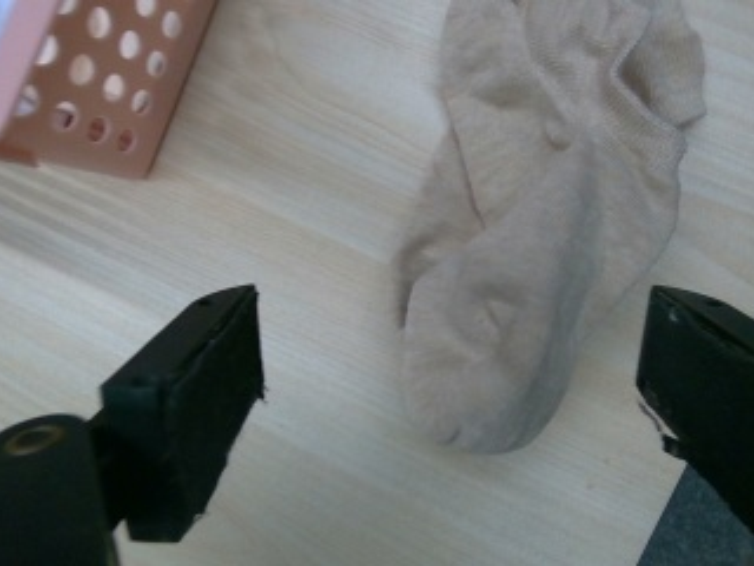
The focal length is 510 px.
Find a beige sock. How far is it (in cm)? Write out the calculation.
Position in the image: (547, 222)
Edges: (420, 194), (664, 245)
Apparent size = sqrt((664 - 420)^2 + (245 - 194)^2) = 249 px
Real size ≈ 9.3 cm
Distance = focal length * real size / apparent size = 510 * 9.3 / 249 = 19.0 cm
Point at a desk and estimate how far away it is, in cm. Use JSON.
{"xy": [295, 213], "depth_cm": 20.4}
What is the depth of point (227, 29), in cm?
20.6
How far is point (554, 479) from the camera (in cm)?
19.6
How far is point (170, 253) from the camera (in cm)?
21.1
